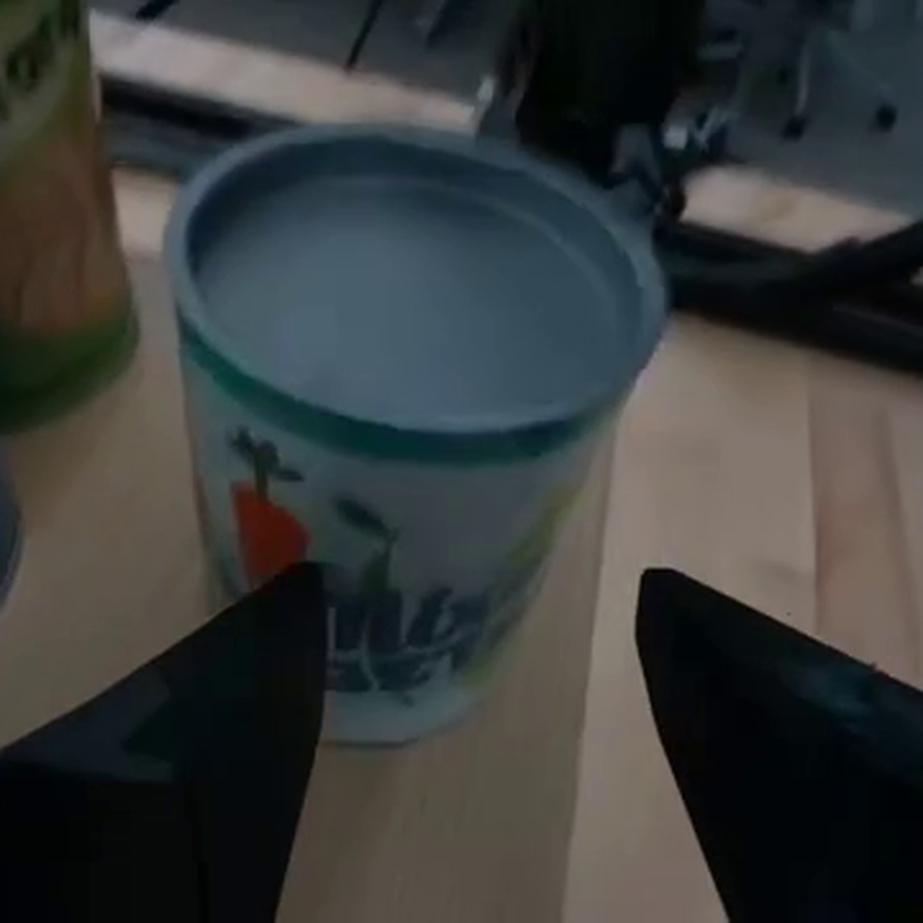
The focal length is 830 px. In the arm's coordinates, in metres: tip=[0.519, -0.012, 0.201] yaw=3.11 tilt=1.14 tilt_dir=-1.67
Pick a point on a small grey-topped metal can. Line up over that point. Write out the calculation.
Small grey-topped metal can: at (421, 296)
Going straight down, the gripper lands at: (442, 782)
Offset right in the picture ≈ -0.014 m
Offset up in the picture ≈ 0.037 m
Picture right, in the arm's axes = (cos(yaw), sin(yaw)) = (cos(3.11), sin(3.11)) = (-1.000, 0.032)
Picture up, in the arm's axes = (-sin(yaw), cos(yaw)) = (-0.032, -1.000)
Move = offset right * picture right + offset up * picture up = -0.014 * (-1.000, 0.032) + 0.037 * (-0.032, -1.000) = (0.013, -0.037) m
New position = tip + move = (0.519, -0.012) + (0.013, -0.037) = (0.532, -0.049) m
Length of the move = sqrt(0.013^2 + (-0.037)^2) = 0.039 m
Lined up to begin with (within 0.02 m)? 0.039 >= 0.02, so no
